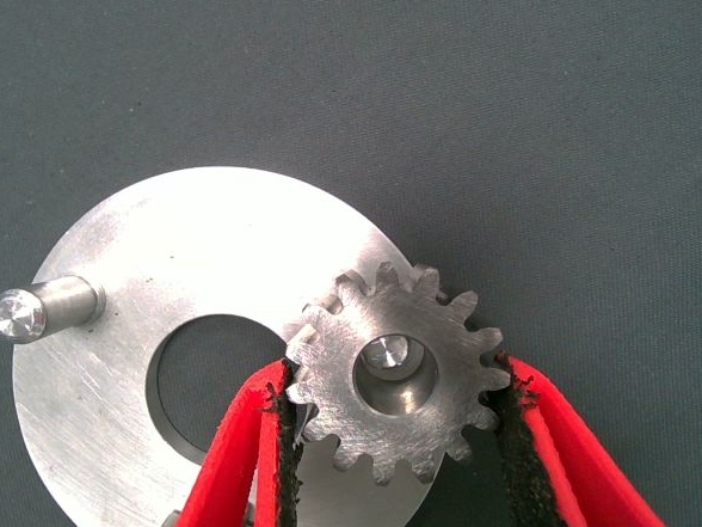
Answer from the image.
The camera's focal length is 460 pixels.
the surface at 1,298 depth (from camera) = 112 mm
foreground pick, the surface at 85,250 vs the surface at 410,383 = The surface at 410,383
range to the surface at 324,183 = 137 mm
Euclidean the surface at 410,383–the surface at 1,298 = 101 mm
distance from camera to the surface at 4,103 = 140 mm
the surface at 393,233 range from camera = 138 mm
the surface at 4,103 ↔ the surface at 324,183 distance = 102 mm
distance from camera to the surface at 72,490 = 145 mm
